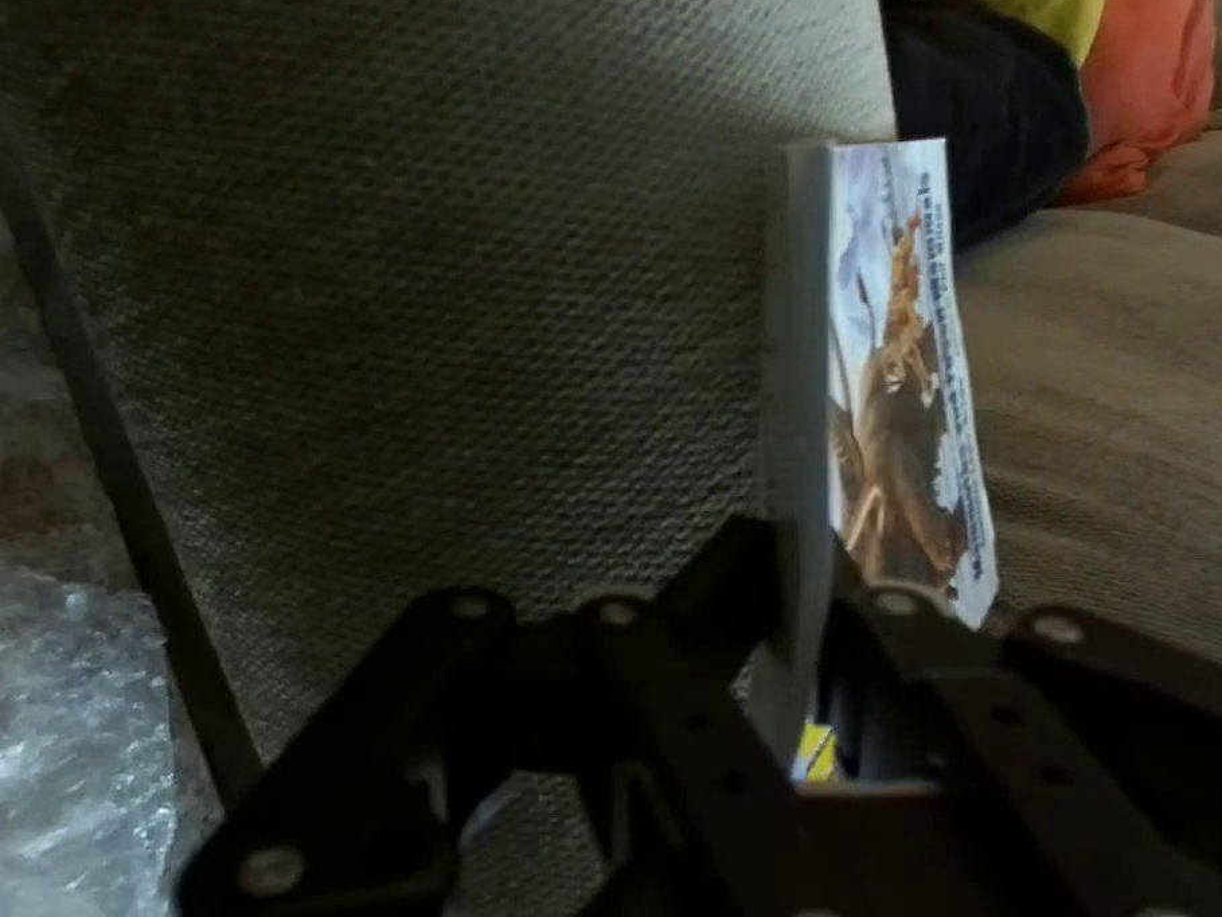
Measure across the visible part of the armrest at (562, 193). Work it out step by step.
Real size ≈ 23.6 cm
Edges: (66, 377), (885, 74)
Apparent size = √((885 - 66)² + (377 - 74)²) = 873 px
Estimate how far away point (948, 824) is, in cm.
9.1
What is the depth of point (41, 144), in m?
0.216
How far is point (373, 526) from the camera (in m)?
0.209
